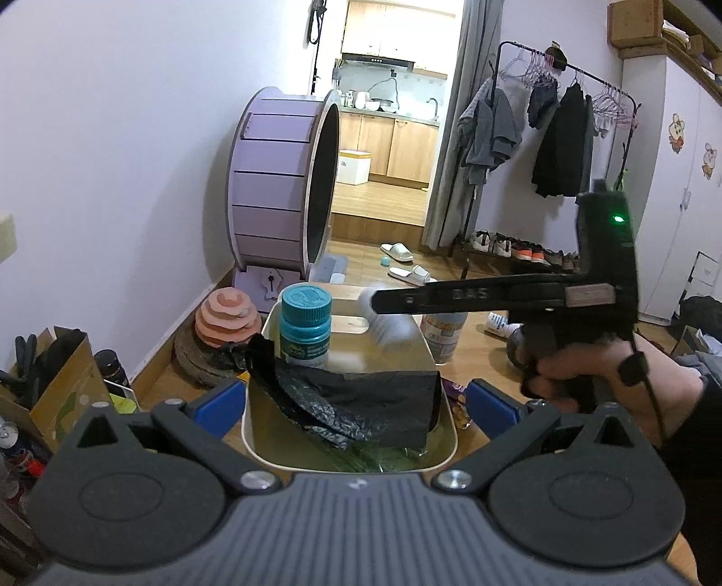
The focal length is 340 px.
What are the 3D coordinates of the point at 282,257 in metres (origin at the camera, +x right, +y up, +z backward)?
(-0.265, 0.162, -1.180)

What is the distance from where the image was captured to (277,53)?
135.9 cm

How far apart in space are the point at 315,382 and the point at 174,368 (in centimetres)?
92.6

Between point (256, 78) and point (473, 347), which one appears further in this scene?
point (256, 78)

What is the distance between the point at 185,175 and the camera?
0.927 meters

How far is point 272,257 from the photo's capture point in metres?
1.191

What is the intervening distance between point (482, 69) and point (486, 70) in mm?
40

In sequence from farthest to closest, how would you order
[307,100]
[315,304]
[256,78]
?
[256,78], [307,100], [315,304]

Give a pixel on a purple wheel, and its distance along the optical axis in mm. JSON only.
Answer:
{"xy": [289, 189], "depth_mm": 1013}

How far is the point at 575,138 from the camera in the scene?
138.1cm

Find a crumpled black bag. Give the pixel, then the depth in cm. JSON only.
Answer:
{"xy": [357, 401], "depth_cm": 23.0}

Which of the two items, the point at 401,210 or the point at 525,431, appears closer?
the point at 525,431

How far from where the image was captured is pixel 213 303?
102.5cm

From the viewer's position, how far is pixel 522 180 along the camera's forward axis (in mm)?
1911

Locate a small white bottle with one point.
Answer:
[499, 321]

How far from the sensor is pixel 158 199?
2.671 ft

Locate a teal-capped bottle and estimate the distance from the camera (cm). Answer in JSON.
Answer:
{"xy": [306, 327], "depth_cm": 28.7}

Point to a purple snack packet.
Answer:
[454, 394]

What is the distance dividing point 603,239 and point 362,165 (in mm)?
3311

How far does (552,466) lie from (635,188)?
93.45 inches

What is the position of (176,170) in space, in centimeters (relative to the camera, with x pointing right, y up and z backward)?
(-55.1, 40.5, -86.8)

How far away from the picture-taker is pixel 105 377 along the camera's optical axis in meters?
0.580

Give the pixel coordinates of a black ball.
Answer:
(515, 350)
